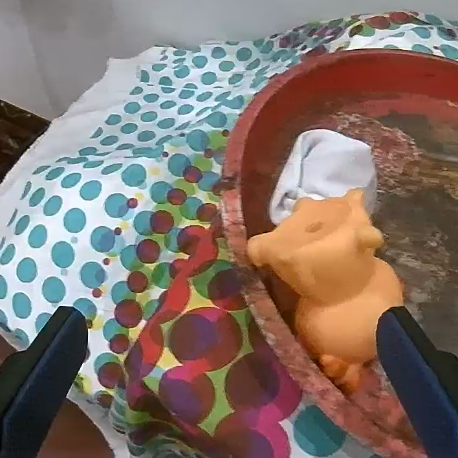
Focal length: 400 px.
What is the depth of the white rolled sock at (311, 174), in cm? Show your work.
True span ≈ 5.1 cm
Edge pixels: (277, 179), (375, 166)
Span in pixels = √((375 - 277)² + (179 - 166)²) = 99 px
Distance from the camera = focal length × true span / span in pixels = 400 × 5.1 / 99 = 20.6 cm
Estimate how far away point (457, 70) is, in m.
0.297
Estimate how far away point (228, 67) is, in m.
0.559
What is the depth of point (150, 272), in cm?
35.4
